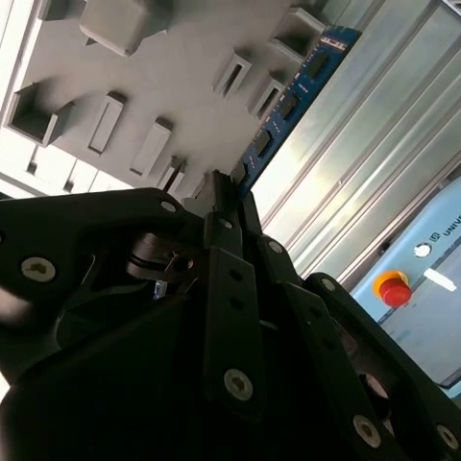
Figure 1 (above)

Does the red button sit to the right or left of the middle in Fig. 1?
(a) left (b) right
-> (b) right
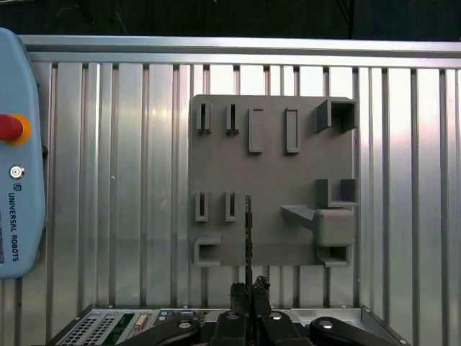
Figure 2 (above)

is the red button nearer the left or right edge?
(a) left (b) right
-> (a) left
